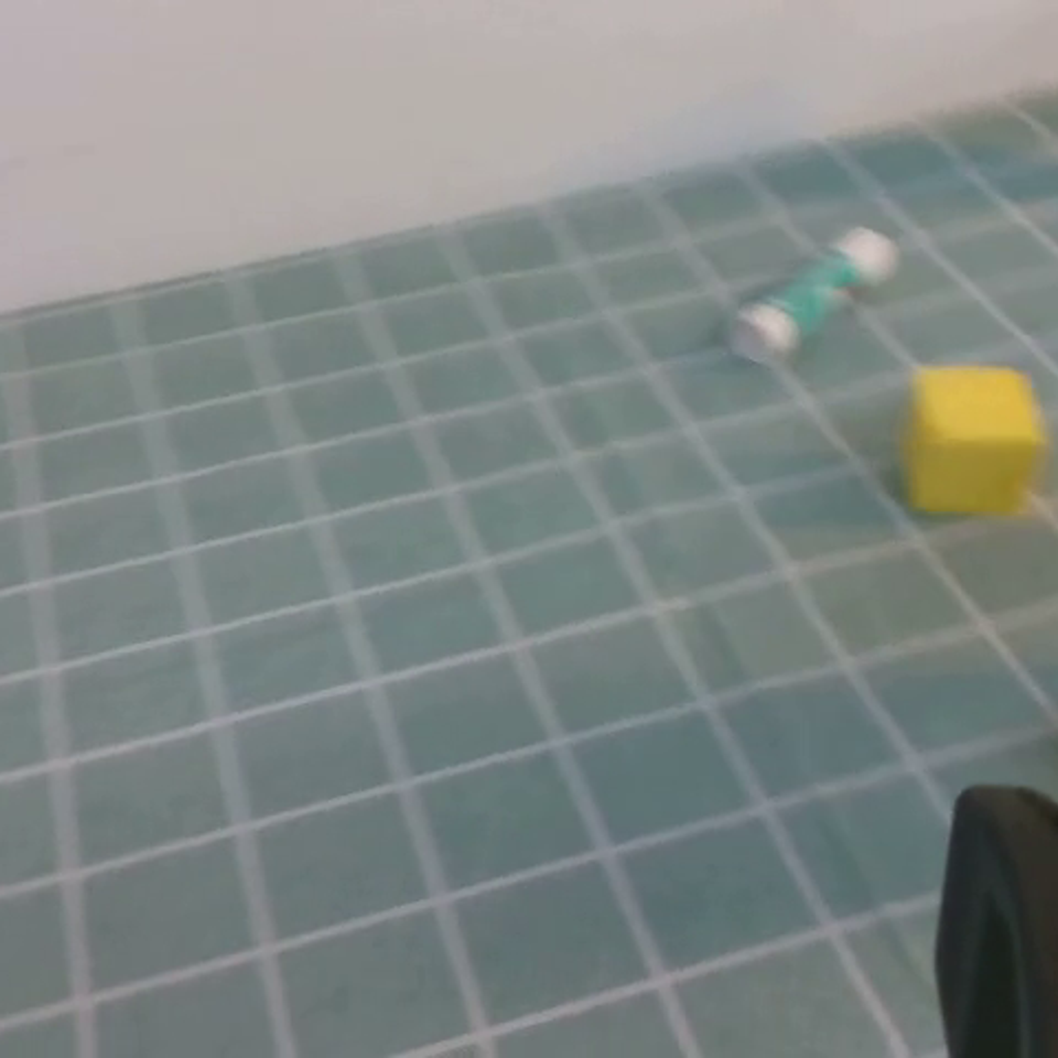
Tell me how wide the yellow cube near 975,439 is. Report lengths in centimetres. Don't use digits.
Five centimetres
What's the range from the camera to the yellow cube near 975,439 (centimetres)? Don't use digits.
Forty-four centimetres
